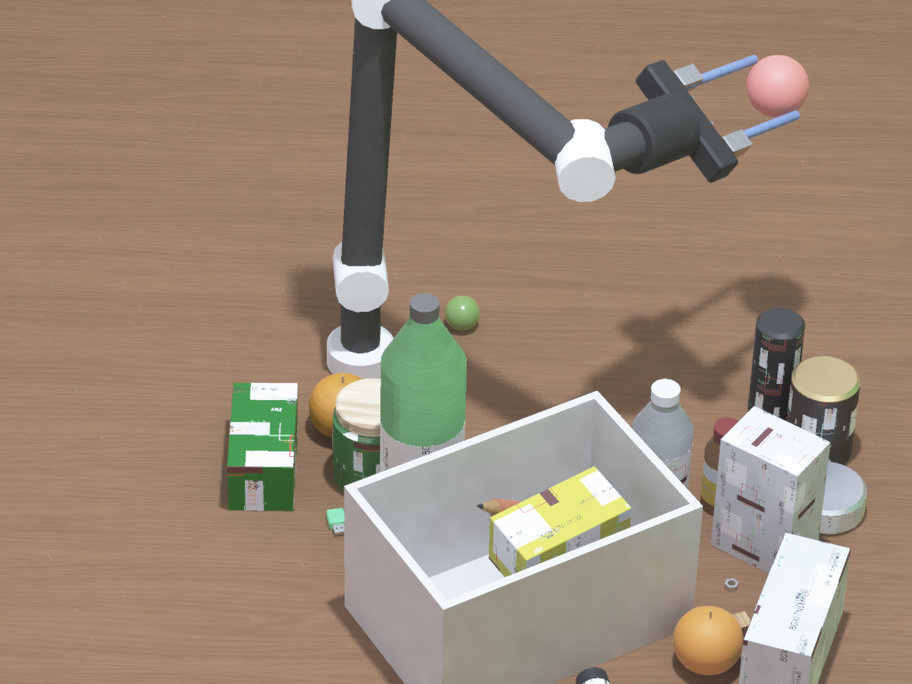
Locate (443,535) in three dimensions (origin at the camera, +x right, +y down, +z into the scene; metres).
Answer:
(-0.013, 0.201, 3.535)

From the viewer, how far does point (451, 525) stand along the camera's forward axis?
139.07 inches

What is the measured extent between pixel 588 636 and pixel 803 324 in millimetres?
470

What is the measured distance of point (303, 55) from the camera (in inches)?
168.16

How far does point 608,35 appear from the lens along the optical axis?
4317 millimetres

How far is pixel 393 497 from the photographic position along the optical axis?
3.458 metres

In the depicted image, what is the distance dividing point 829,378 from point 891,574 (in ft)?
0.733

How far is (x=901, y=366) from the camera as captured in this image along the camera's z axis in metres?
3.839

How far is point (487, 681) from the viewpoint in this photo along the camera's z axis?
339.7 cm

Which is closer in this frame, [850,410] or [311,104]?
[850,410]

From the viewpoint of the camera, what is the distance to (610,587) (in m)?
3.411

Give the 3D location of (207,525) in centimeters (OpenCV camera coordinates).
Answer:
(-26.4, 19.6, 362.2)

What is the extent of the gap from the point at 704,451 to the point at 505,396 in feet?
0.763

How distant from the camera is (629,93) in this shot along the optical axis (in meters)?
4.224

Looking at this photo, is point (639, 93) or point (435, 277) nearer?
point (435, 277)

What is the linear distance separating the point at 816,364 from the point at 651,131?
1.238 feet

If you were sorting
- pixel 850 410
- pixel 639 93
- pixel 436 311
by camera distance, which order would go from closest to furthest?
1. pixel 436 311
2. pixel 850 410
3. pixel 639 93
